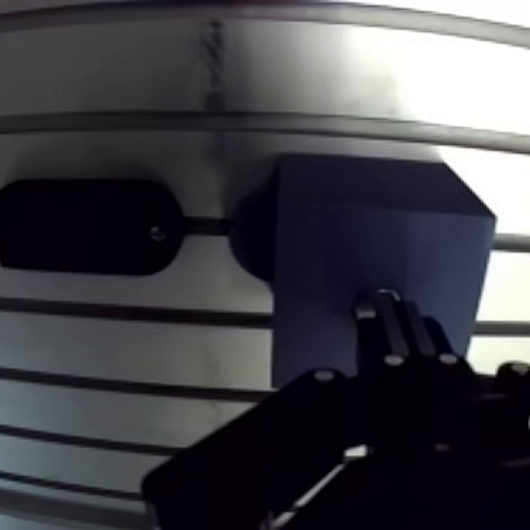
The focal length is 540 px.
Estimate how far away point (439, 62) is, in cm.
21.6
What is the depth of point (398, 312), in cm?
16.7
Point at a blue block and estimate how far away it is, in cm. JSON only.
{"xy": [384, 222], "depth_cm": 17.5}
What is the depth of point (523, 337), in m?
0.281
